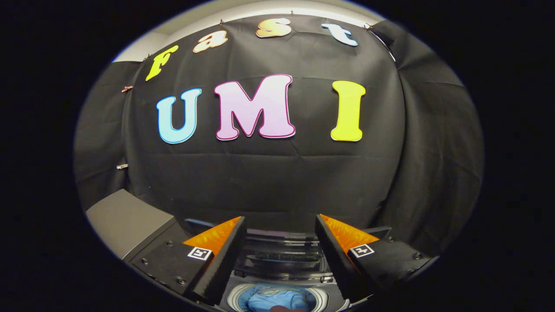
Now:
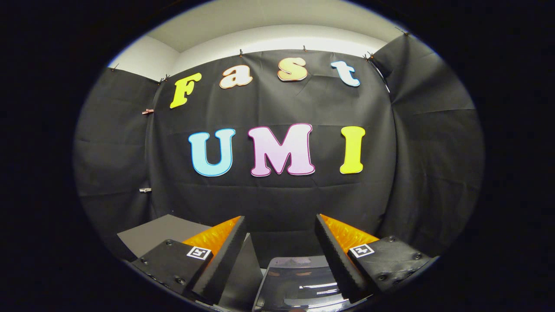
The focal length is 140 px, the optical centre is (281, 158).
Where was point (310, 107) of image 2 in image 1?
[292, 59]
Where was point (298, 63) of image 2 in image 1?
[281, 23]
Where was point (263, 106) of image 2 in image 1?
[234, 61]
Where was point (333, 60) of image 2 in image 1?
[325, 23]
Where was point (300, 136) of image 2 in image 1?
[276, 89]
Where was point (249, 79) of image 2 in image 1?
[224, 40]
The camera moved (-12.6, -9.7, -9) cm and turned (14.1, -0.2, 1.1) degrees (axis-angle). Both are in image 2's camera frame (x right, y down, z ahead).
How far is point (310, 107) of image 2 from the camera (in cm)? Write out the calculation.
In image 1: (292, 59)
Lens distortion: too large to triangulate
Depth by eye ~ 69.1 cm
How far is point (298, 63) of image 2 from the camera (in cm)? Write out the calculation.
In image 1: (281, 23)
Lens distortion: too large to triangulate
Depth by eye ~ 70.2 cm
